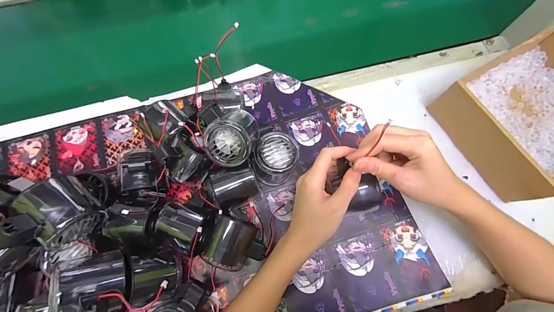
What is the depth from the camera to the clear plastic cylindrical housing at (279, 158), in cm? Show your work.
Edge pixels: (275, 131), (275, 186)
Physical size parallel to the image plane ≈ 7.3 cm
Size in pixels = 186 − 131 = 55 px
Focal length ≈ 240 px
Depth = focal length × physical size / size in pixels = 240 × 7.3 / 55 = 31.9 cm
